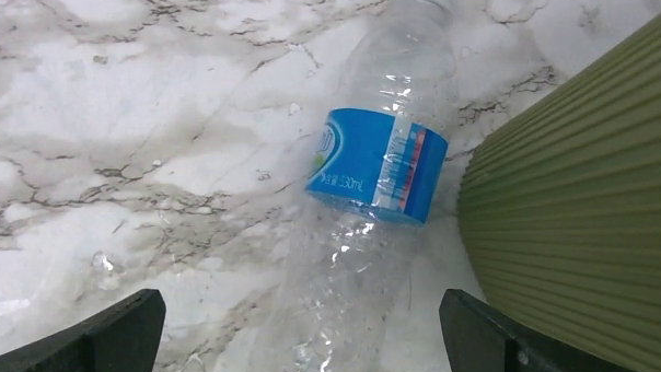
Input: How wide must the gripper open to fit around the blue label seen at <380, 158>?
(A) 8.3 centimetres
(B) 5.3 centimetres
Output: (B)
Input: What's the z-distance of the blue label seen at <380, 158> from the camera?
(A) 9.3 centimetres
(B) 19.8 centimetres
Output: (B)
